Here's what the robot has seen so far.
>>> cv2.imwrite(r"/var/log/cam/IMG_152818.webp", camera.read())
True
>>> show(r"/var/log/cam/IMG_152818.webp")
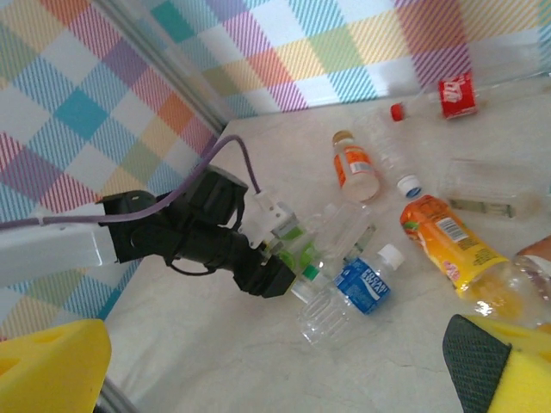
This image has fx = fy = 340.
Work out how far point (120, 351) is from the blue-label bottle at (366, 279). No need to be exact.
54 centimetres.
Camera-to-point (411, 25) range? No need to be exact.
54 centimetres.
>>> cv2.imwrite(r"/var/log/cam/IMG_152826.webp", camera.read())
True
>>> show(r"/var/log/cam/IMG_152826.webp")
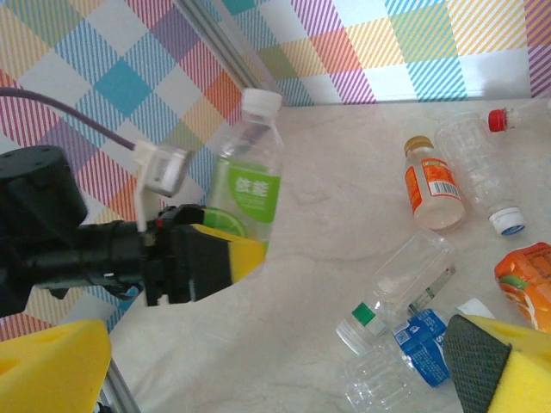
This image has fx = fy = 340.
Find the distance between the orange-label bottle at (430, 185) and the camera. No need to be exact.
42 centimetres.
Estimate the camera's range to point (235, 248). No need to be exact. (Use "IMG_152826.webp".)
27 centimetres.
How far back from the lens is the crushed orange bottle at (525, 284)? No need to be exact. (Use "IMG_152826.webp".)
30 centimetres.
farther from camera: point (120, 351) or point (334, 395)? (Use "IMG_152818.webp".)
Point (120, 351).
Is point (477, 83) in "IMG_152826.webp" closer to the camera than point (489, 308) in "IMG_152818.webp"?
No.
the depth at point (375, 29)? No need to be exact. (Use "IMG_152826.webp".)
56 centimetres.
